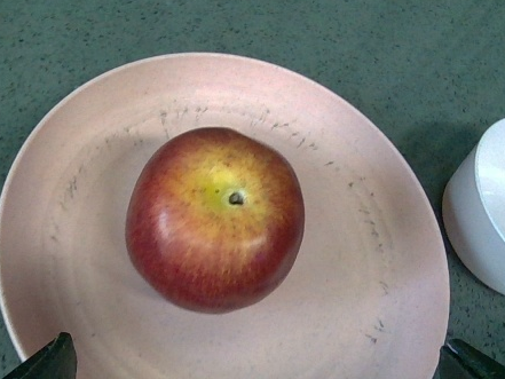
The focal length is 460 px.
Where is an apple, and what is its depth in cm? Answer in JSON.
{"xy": [215, 219], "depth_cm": 17.1}
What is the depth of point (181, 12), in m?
0.31
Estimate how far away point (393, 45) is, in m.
0.35
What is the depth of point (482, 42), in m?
0.38
